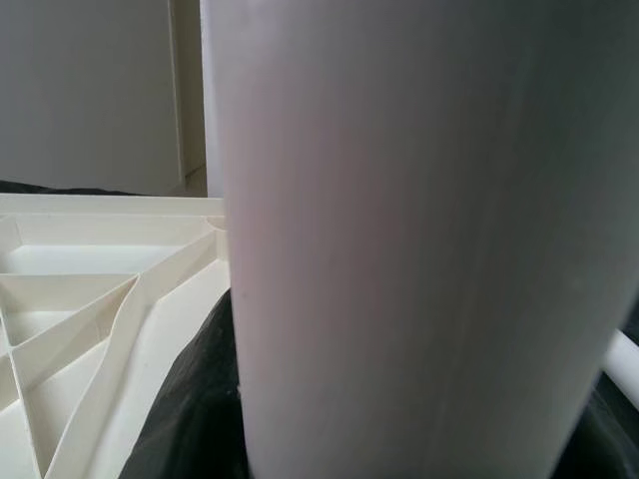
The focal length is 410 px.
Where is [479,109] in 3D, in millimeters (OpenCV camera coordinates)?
(17, -14, 44)

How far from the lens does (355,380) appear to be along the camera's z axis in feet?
0.189

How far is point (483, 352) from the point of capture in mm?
55

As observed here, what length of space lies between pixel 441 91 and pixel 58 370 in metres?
0.274

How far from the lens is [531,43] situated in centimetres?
4.1

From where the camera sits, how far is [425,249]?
0.163ft

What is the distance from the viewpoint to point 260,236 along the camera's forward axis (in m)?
0.057

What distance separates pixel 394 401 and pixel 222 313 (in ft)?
0.107

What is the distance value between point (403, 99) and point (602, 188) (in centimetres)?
2.6

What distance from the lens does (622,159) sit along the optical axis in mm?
47

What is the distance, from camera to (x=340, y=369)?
0.189 feet

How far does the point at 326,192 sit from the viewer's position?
0.050m

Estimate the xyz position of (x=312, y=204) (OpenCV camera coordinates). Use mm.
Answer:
(-1, -4, 51)

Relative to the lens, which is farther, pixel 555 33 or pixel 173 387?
pixel 173 387

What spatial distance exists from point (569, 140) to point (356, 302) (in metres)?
0.031

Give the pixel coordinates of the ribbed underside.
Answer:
(99, 280)
